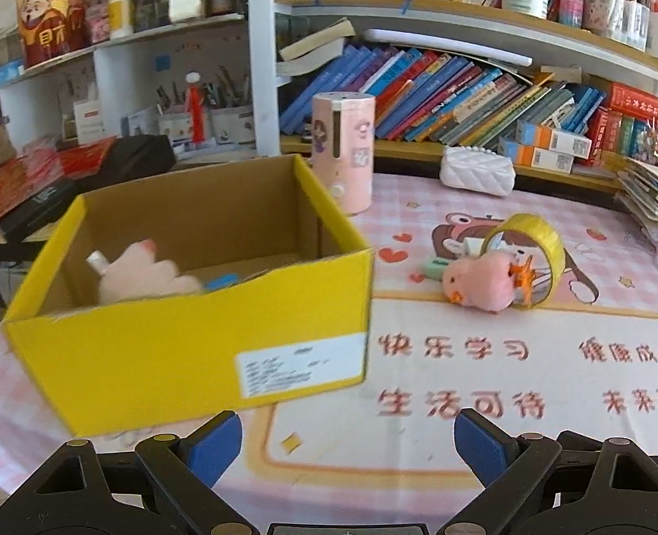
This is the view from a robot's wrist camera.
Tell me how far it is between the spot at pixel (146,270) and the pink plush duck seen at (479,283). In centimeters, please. Somewhere around 28.9 centimetres.
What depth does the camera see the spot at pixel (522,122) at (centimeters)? It's about 64.9 centimetres away.
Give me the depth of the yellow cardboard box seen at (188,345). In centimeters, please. Maybe 22.8 centimetres.
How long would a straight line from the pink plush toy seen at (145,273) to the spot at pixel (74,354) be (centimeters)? Roughly 11.2 centimetres in a straight line.
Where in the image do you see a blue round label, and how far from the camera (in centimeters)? This image doesn't seem to have a blue round label in it.
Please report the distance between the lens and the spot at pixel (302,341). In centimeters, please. It's about 25.3 centimetres away.
